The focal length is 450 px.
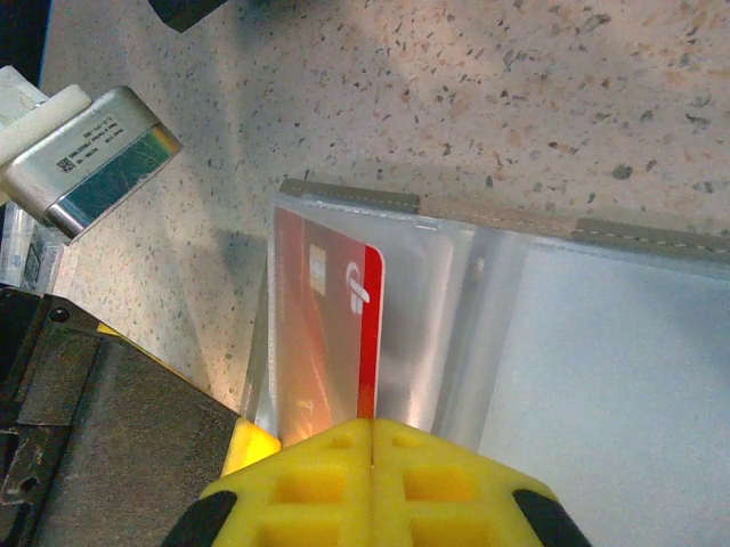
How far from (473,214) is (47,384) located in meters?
0.108

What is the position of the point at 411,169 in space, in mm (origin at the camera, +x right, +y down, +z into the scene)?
(13, -32, 133)

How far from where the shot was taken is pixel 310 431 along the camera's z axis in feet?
0.459

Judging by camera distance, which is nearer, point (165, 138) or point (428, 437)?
point (428, 437)

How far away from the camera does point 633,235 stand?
0.304 feet

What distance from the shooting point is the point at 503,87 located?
0.115 meters

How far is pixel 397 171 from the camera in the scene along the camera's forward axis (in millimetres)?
136

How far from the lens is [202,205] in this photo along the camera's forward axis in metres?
0.212

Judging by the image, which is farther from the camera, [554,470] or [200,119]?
[200,119]

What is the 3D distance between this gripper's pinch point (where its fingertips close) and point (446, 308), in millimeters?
42

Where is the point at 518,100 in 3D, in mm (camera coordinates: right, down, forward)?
(38, -45, 112)

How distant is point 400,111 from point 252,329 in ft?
0.326

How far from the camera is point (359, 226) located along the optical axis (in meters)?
0.143

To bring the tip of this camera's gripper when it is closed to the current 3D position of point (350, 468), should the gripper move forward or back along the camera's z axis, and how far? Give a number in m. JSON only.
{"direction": "back", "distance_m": 0.023}

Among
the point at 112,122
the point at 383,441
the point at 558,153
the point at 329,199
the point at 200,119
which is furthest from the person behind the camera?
the point at 200,119

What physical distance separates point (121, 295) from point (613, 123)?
267 mm

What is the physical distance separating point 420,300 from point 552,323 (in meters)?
0.037

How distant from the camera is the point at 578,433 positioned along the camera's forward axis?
92mm

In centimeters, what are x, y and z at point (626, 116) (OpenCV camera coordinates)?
(5.6, -3.5, 9.6)

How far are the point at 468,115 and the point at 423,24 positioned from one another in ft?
0.121

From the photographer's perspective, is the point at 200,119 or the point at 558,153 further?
the point at 200,119

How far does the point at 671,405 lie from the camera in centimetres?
8.2

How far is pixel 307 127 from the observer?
0.166m

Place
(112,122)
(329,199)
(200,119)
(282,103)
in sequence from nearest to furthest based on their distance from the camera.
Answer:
(112,122), (329,199), (282,103), (200,119)

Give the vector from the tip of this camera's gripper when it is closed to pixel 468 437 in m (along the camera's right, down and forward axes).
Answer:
(0.024, 0.005, 0.018)

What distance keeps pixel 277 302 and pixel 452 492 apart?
103mm

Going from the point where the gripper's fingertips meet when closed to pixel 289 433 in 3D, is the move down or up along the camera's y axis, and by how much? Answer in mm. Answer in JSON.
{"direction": "down", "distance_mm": 19}
